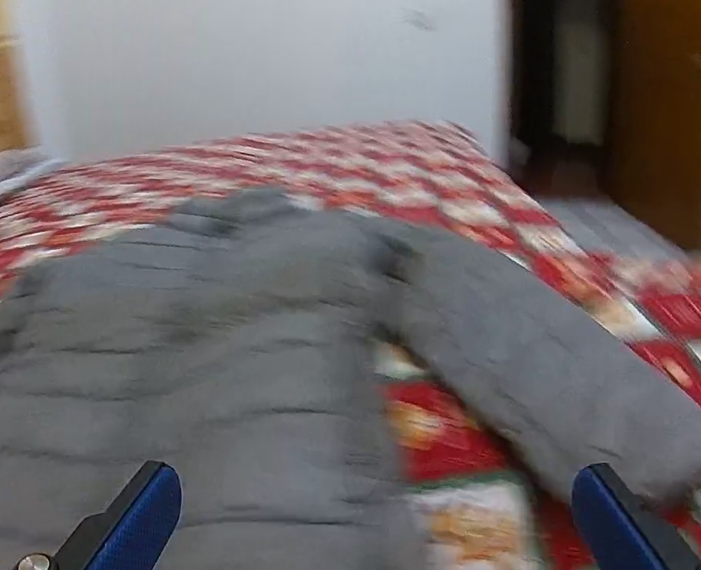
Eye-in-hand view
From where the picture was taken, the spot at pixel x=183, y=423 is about 1.1 ft away.
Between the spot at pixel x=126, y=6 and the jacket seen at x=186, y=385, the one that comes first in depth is the jacket seen at x=186, y=385.
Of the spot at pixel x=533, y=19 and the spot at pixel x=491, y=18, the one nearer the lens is the spot at pixel x=491, y=18.
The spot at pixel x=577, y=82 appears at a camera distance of 11.6 ft.
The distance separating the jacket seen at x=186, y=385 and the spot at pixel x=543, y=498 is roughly 1.0 ft.
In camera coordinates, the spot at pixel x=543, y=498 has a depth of 0.9 ft.
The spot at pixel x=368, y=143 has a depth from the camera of 4.1 ft.
